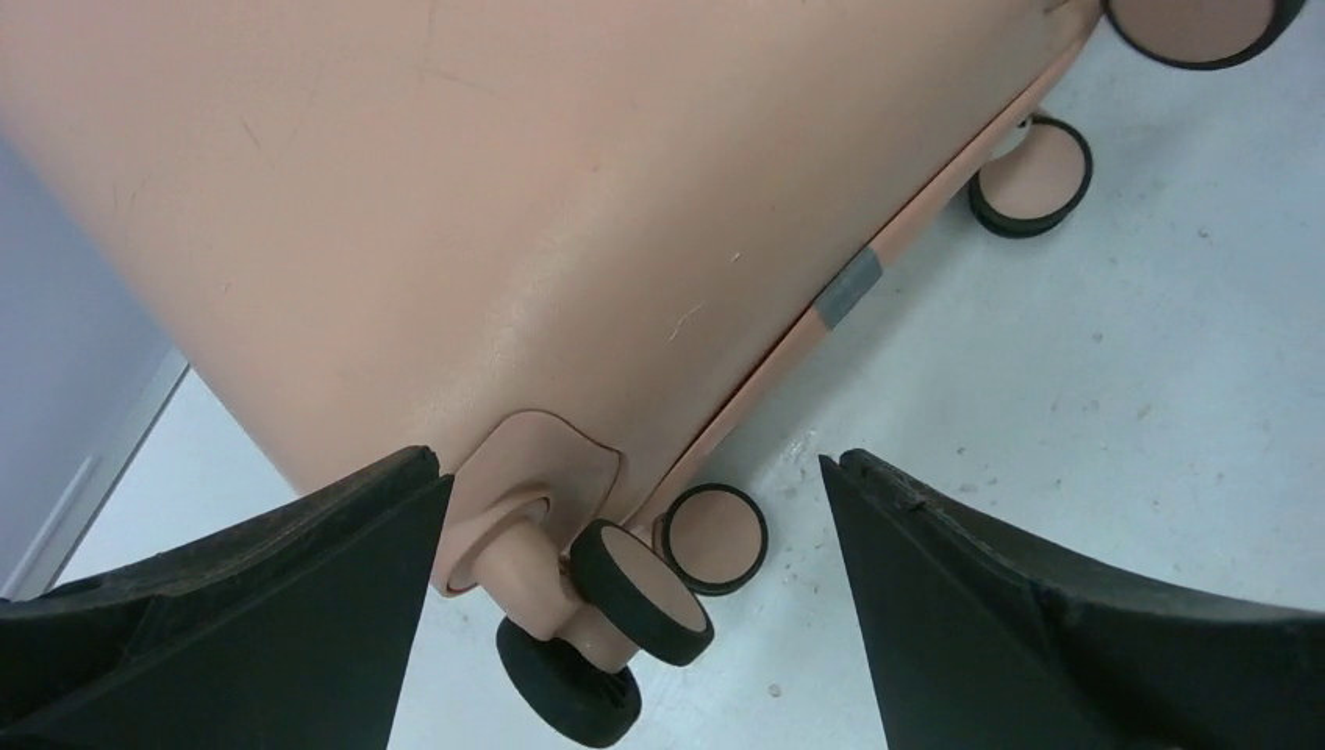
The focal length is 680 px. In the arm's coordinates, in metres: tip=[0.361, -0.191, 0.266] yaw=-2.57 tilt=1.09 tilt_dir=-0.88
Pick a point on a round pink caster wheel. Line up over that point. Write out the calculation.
Round pink caster wheel: pixel (710, 532)
Where the gripper would land: (739, 491)
Error right in the image ≈ -0.015 m
Error up in the image ≈ -0.021 m
Image right, in the arm's axes = (cos(yaw), sin(yaw)) = (cos(-2.57), sin(-2.57)) = (-0.841, -0.541)
Image up, in the arm's axes = (-sin(yaw), cos(yaw)) = (0.541, -0.841)
Move = error right · image right + error up · image up = -0.015 · (-0.841, -0.541) + (-0.021) · (0.541, -0.841) = (0.001, 0.026) m
New position = tip + move = (0.361, -0.191) + (0.001, 0.026) = (0.362, -0.165) m
Length of the move = √(0.001² + 0.026²) = 0.026 m
Lined up before moving (within 0.02 m)? 0.026 ≥ 0.02, so no
